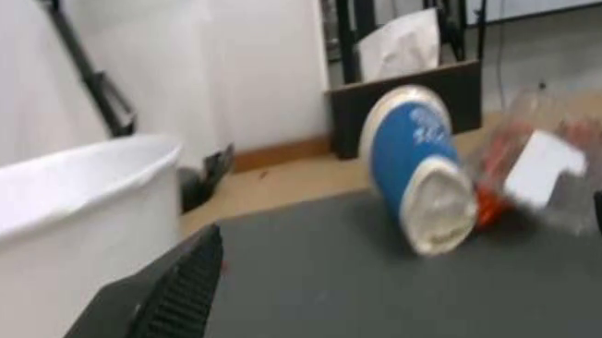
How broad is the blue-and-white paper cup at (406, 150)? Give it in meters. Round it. 0.07 m
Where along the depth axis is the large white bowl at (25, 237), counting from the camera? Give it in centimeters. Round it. 23 cm
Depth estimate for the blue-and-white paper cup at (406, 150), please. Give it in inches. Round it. 14 in
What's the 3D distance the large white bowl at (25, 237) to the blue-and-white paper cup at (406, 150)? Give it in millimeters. 243 mm
